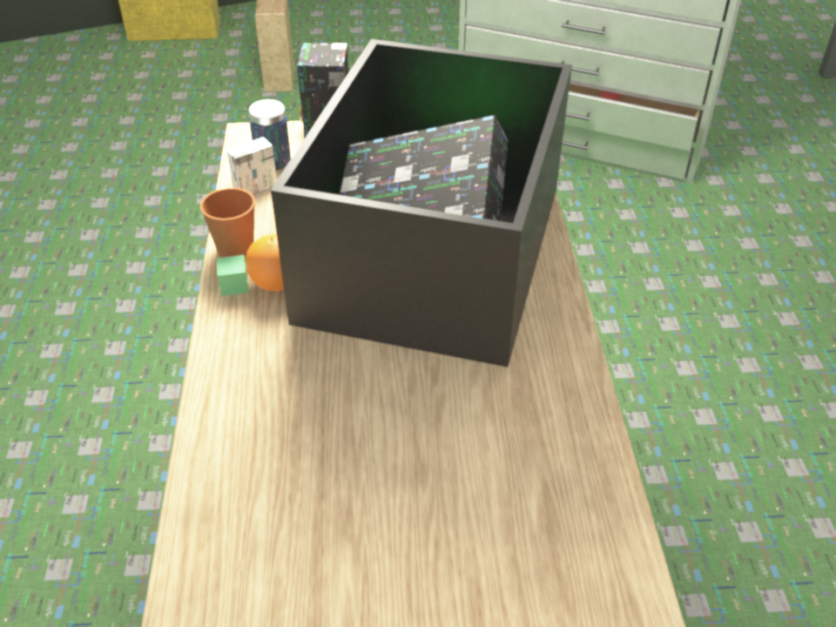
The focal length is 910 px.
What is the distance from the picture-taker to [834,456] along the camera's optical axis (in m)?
2.006

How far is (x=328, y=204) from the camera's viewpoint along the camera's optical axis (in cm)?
106.2

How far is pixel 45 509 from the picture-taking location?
1903 millimetres

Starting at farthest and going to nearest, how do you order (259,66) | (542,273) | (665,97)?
(259,66) > (665,97) > (542,273)

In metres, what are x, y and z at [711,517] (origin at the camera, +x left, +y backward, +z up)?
(-0.611, -1.889, -0.425)

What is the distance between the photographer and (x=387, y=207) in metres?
1.046

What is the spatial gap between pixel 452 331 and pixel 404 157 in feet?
0.802

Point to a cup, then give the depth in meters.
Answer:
[231,230], 1.272 meters

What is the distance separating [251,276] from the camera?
124.3cm

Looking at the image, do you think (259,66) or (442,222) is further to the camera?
(259,66)

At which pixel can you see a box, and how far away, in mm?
(252, 165), 1408 mm

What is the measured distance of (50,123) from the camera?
119.00 inches

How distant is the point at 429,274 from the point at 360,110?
35.3cm

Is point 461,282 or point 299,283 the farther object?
point 299,283

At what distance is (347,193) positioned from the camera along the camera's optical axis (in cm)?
121.3

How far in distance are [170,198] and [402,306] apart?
175.9 centimetres

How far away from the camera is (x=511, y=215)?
4.576 ft

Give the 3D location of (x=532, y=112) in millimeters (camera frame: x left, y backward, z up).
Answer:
(-170, -1351, 299)

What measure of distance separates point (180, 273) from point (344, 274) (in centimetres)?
143.9
